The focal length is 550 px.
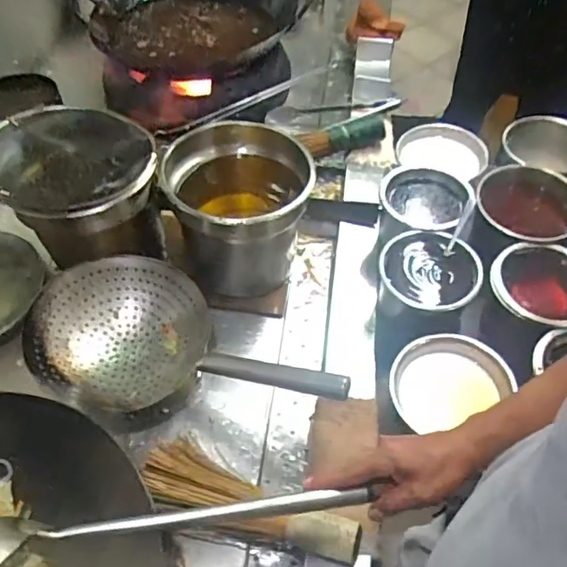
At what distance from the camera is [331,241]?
1054 mm

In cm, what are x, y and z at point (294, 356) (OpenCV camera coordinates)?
(2.0, 12.2, 90.5)

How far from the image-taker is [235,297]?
0.939 meters

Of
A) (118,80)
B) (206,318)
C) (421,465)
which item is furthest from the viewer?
(118,80)

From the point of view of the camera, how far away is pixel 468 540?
14.64 inches

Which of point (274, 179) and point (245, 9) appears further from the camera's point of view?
point (245, 9)

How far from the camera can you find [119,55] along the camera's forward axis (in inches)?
47.68

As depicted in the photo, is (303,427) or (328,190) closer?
(303,427)

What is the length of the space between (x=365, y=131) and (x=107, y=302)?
625 mm

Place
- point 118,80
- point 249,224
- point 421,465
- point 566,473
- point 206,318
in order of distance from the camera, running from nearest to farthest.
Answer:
point 566,473 → point 421,465 → point 249,224 → point 206,318 → point 118,80

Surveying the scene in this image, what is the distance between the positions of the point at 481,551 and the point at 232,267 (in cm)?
64.9

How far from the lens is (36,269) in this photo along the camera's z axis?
38.16 inches

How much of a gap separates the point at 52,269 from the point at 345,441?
57.7cm

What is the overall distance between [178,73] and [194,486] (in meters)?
0.859

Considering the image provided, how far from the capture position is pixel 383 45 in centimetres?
131.7

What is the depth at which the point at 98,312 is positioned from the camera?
0.871 metres

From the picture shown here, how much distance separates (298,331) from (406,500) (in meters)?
0.438

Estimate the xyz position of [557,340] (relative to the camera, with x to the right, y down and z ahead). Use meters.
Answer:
(0.386, 0.081, 0.751)

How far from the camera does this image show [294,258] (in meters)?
1.017

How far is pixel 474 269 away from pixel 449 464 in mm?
394

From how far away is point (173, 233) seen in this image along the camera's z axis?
102.7 centimetres

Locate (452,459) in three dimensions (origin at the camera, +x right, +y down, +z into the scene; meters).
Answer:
(0.163, 0.170, 0.514)

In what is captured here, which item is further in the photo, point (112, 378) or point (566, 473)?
point (112, 378)
